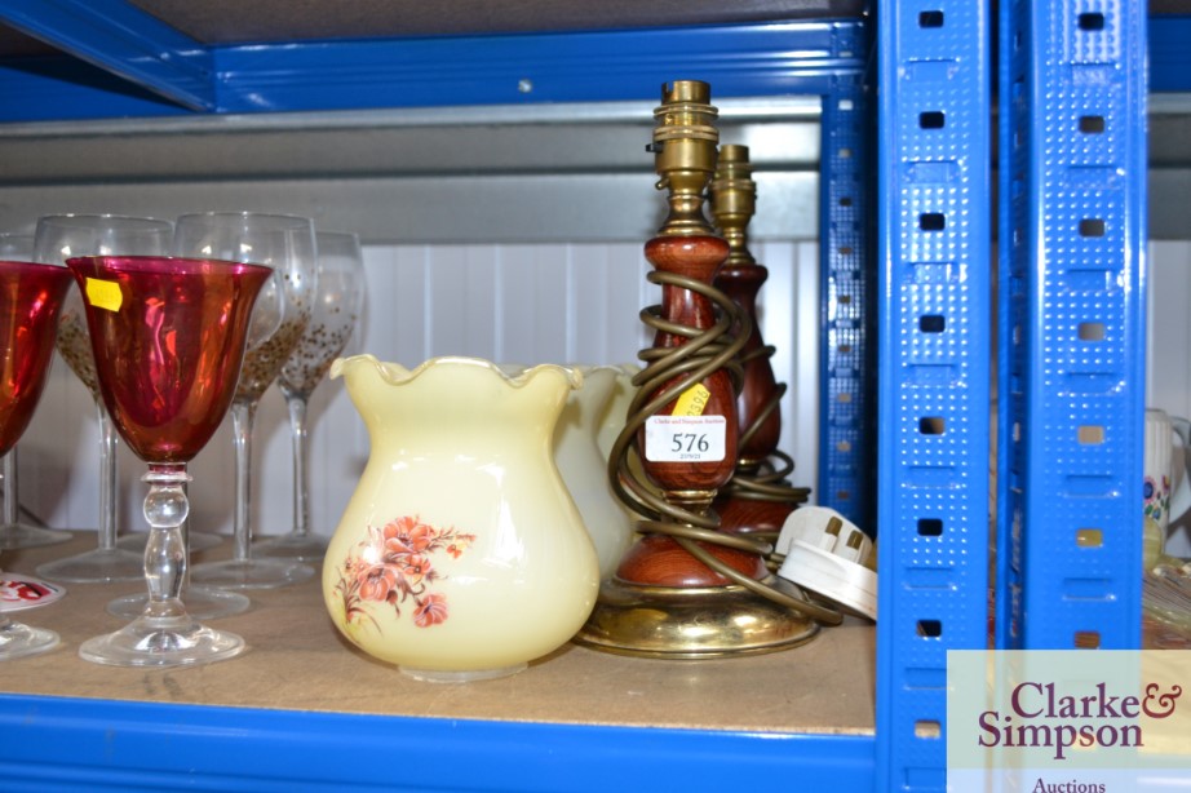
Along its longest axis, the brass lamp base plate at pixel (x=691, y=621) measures 12.0 centimeters.
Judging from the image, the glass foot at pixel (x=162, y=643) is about 8.4 centimeters long.
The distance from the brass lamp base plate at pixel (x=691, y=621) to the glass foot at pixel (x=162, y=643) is 27.2 centimeters.
